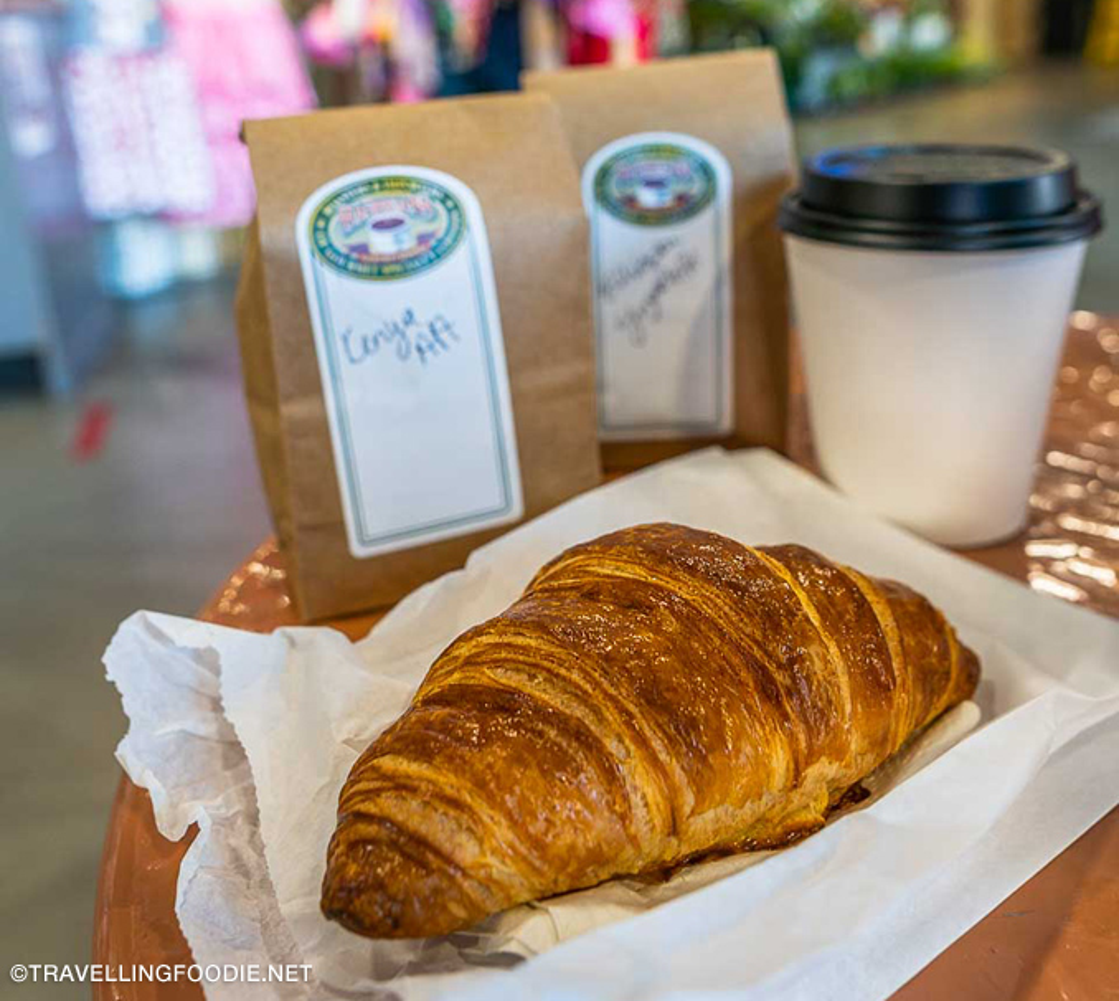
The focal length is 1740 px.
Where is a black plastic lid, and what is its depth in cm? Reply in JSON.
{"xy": [941, 197], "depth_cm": 50.6}
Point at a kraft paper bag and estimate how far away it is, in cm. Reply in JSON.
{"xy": [416, 337], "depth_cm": 52.6}
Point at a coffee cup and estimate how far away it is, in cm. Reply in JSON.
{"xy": [936, 322], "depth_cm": 52.4}
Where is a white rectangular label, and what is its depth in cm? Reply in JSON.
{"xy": [410, 355], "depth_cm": 52.8}
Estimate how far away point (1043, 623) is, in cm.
50.7
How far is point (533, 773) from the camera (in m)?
0.404
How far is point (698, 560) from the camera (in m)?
0.451
